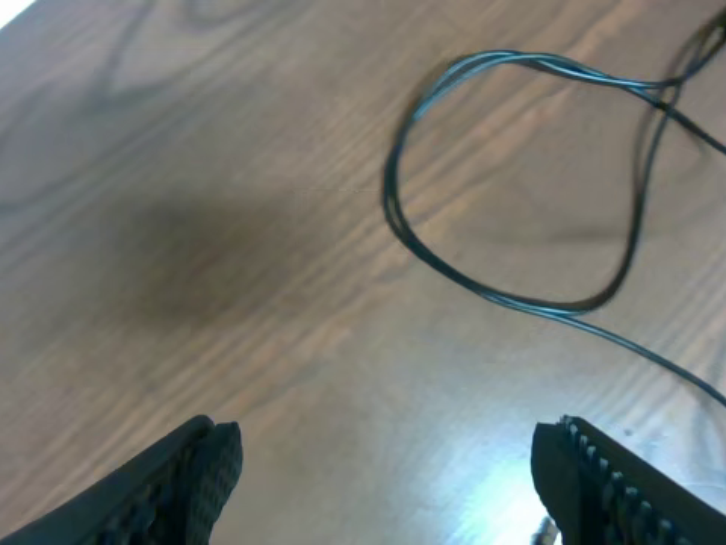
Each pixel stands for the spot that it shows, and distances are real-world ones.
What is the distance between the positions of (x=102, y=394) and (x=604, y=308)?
0.325 metres

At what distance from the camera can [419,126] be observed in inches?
13.51

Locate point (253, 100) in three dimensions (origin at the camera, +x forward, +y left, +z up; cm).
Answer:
(35.4, 7.8, 12.2)

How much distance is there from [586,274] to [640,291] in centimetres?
3.7

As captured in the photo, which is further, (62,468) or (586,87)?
(586,87)

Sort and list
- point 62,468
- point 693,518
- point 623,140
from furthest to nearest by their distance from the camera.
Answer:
point 623,140 > point 62,468 > point 693,518

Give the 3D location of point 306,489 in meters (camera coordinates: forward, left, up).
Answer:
(0.297, 0.034, -0.131)

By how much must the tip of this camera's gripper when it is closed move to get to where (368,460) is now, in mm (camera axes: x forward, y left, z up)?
(203, 0, -81)

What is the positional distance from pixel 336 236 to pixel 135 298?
137 mm

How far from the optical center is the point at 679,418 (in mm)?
294

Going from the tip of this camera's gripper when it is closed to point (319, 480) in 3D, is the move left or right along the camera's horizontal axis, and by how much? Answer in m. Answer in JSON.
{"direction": "left", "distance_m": 0.030}

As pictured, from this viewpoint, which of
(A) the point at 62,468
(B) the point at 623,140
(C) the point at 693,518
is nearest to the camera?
(C) the point at 693,518

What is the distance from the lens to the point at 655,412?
0.295 metres

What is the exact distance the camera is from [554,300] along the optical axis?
0.313 m

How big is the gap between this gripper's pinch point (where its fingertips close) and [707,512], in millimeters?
53

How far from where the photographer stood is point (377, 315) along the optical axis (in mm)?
317

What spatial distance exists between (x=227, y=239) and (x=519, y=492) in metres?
0.244

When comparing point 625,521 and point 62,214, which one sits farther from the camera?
point 62,214

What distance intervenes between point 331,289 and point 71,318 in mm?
170

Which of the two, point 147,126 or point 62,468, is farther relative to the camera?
point 147,126

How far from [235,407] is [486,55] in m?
0.297

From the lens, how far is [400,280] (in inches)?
12.63

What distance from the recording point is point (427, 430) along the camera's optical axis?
0.300 metres

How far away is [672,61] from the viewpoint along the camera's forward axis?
0.344 metres

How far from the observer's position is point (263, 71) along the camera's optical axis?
35.8 centimetres

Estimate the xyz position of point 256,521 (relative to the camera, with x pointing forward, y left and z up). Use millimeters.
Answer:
(295, 63, -148)

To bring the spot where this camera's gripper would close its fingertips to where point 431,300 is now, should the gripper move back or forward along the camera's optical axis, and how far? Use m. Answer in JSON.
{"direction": "forward", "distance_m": 0.222}
